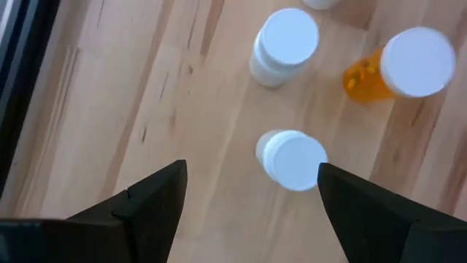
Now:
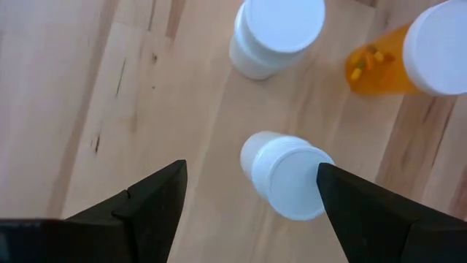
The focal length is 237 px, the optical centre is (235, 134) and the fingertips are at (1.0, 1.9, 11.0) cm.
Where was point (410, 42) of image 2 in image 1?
[385, 59]
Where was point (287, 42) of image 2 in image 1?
[292, 56]
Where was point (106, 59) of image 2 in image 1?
[154, 71]
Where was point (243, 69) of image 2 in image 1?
[259, 79]
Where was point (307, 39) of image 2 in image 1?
[307, 54]
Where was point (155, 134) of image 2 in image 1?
[187, 131]
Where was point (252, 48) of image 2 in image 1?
[265, 61]
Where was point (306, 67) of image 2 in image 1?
[311, 77]
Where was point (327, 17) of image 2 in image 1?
[325, 38]
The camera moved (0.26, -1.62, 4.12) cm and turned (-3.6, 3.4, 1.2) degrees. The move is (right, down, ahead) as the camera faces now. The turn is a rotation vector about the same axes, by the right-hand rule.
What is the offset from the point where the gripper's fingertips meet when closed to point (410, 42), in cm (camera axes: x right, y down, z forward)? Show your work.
Same point in image 1: (385, 59)
Lens distortion: small
With the camera's turn undone = (385, 59) rotated by (3.6, -3.4, -1.2) degrees = (367, 42)
Shift in x = 367 - 410 = -43 px
Pixels from centre = 367 - 235 = 132 px
Depth = (focal length × move right - pixels from centre × move ahead) / shift = (237 × 0.26 - 132 × 4.12) / (-43) = (61.62 - 543.84) / (-43) = -482.22 / (-43) = 11.2 cm
Right of the camera = (x - centre x) × depth / focal length = (410 - 235) × 11.2 / 237 = 8.3 cm
Down from the camera = (y - centre y) × depth / focal length = (42 - 134) × 11.2 / 237 = -4.3 cm
Offset = (right, down, depth) - fingertips = (8.3, -4.3, 11.2) - (1.0, 1.9, 11.0) = (7.3, -6.2, 0.2) cm
If I closed now, would that point be between the fingertips? no
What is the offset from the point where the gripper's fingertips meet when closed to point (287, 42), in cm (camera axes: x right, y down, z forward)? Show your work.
Same point in image 1: (292, 56)
Lens distortion: small, but the parallax is too slight for a reliable depth
Depth ≈ 10.2 cm
Right of the camera = (x - centre x) × depth / focal length = (287 - 235) × 10.2 / 237 = 2.2 cm
Down from the camera = (y - centre y) × depth / focal length = (42 - 134) × 10.2 / 237 = -4.0 cm
Offset = (right, down, depth) - fingertips = (2.2, -4.0, 10.2) - (1.0, 1.9, 11.0) = (1.2, -5.9, -0.8) cm
If I closed now, would that point be between the fingertips? no
